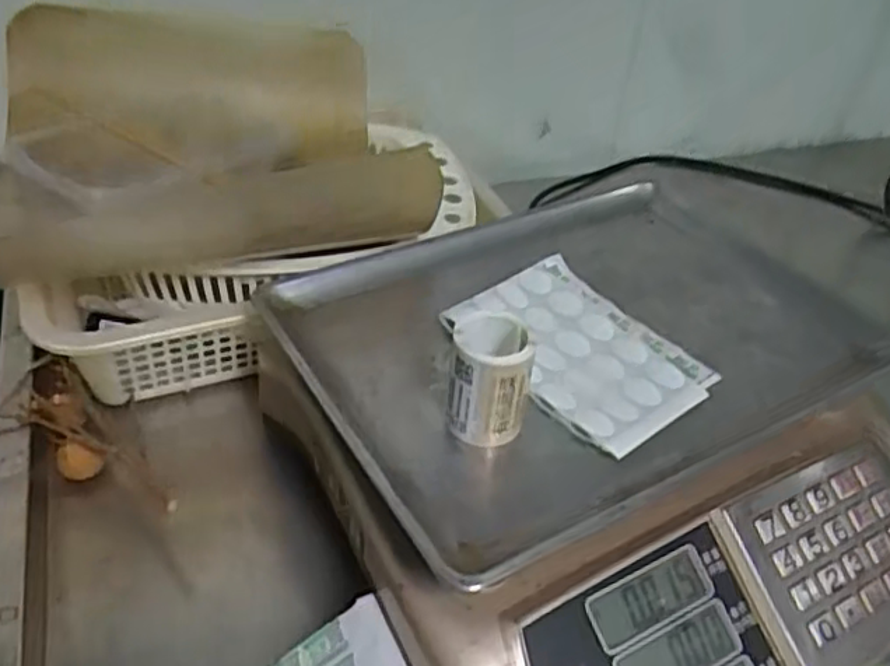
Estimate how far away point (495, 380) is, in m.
0.417
